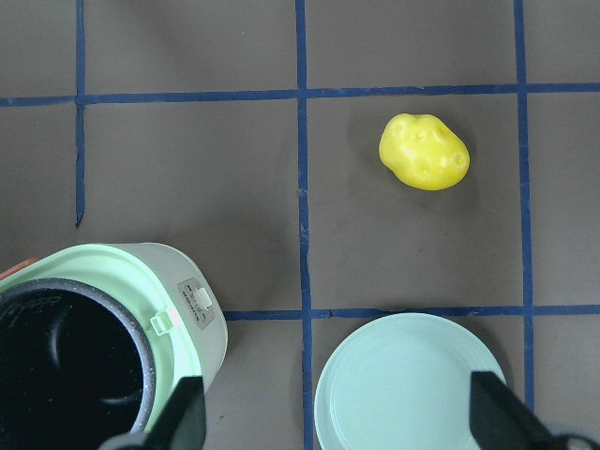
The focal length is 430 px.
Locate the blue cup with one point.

This photo doesn't show any blue cup.

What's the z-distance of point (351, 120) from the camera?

0.478 meters or so.

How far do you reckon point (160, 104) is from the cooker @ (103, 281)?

Approximately 0.241 meters.

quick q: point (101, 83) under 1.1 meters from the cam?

Yes

